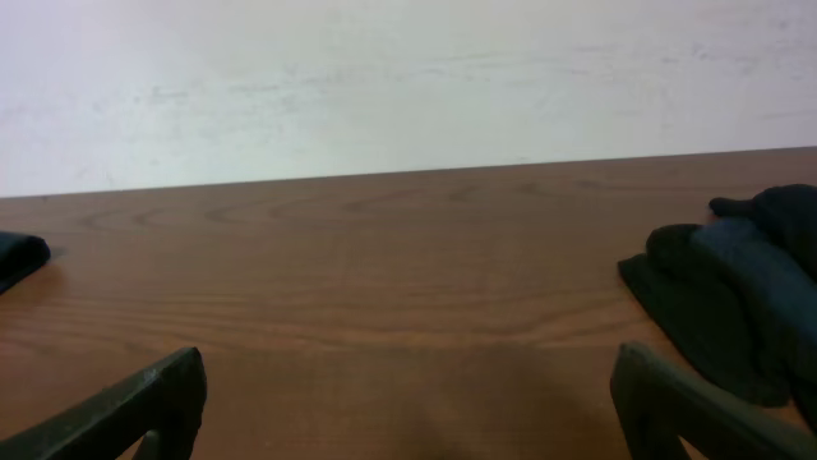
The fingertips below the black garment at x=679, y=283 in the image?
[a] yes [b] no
[a] yes
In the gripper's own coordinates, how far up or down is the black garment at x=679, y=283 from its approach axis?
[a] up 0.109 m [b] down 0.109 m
[b] down 0.109 m
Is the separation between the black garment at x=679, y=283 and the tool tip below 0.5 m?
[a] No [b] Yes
[b] Yes
